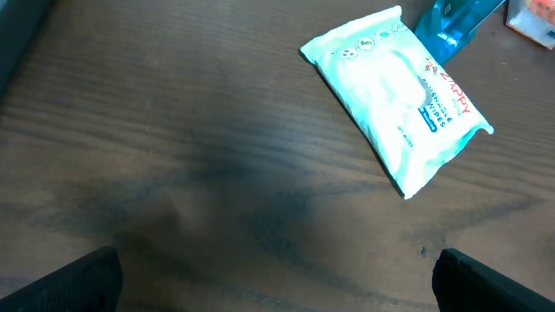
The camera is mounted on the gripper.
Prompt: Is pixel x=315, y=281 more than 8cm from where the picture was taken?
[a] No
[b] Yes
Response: [b] Yes

